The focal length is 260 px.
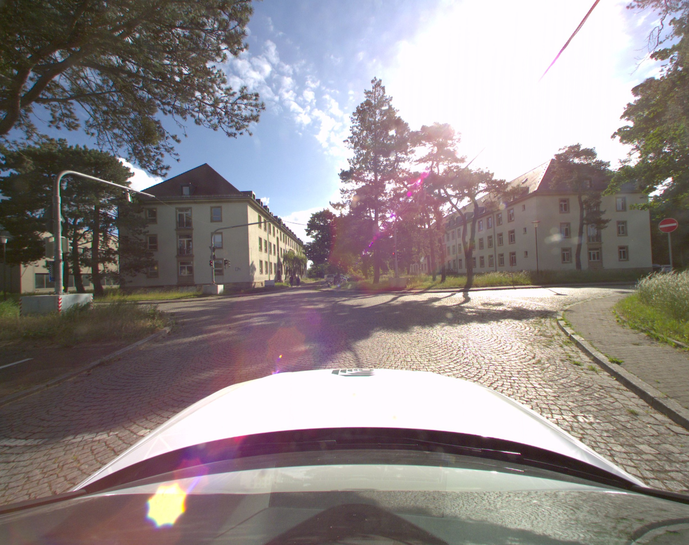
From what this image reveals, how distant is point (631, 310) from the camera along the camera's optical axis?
22.1 ft

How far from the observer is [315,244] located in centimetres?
4470

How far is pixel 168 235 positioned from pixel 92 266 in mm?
9534

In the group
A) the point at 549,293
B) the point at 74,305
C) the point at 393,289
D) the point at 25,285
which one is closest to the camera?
the point at 74,305

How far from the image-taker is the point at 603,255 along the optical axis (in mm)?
36485

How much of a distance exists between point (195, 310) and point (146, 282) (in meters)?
27.2

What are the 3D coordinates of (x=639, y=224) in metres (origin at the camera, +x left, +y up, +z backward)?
(-41.41, 6.58, -36.82)

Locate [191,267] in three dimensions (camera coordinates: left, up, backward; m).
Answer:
(23.05, 0.54, -37.72)

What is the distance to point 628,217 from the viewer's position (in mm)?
36782

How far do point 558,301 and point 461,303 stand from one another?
4.35 m

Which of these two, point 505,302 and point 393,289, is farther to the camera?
point 393,289

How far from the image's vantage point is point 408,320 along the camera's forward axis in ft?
27.4

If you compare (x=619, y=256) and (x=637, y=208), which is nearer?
(x=637, y=208)

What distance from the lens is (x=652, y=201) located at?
12.5 metres

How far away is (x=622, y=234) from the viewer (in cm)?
3686

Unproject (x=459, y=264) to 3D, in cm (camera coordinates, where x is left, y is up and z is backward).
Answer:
(-2562, 152, -6010)

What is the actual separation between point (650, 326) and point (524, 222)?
39.7 m

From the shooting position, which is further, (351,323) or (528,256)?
(528,256)

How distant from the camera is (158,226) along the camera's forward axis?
33.7m

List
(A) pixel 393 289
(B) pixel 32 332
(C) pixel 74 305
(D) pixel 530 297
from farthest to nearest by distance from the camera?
(A) pixel 393 289, (D) pixel 530 297, (C) pixel 74 305, (B) pixel 32 332

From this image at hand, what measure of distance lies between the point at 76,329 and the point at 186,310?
662 cm

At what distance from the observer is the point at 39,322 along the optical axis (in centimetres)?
863

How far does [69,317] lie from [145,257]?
2608 centimetres
